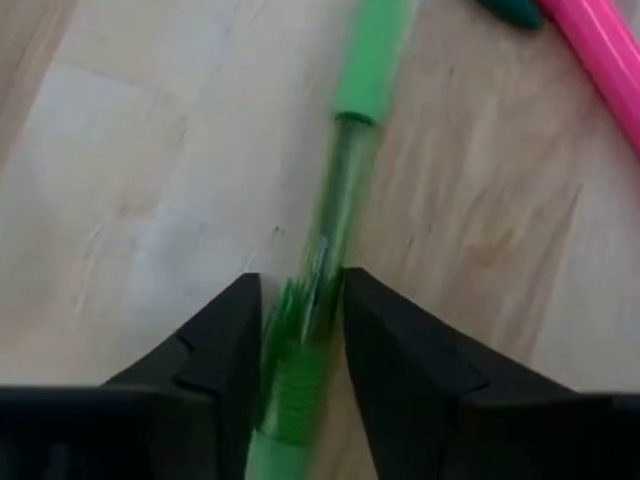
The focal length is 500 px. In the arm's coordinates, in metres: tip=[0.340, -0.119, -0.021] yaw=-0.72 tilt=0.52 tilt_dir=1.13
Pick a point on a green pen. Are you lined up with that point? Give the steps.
Green pen: at (297, 334)
Going straight down, the gripper lands at: (304, 296)
Error right in the image ≈ 0.000 m
Error up in the image ≈ -0.007 m
Image right, in the arm's axes = (cos(yaw), sin(yaw)) = (cos(-0.72), sin(-0.72)) = (0.752, -0.659)
Image up, in the arm's axes = (-sin(yaw), cos(yaw)) = (0.659, 0.752)
Move = error right × image right + error up × image up = 0.000 × (0.752, -0.659) + (-0.007) × (0.659, 0.752) = (-0.005, -0.005) m
New position = tip + move = (0.340, -0.119) + (-0.005, -0.005) = (0.335, -0.124) m
Length of the move = √((-0.005)² + (-0.005)²) = 0.007 m
Lined up (within 0.02 m)? 0.007 < 0.02, so yes
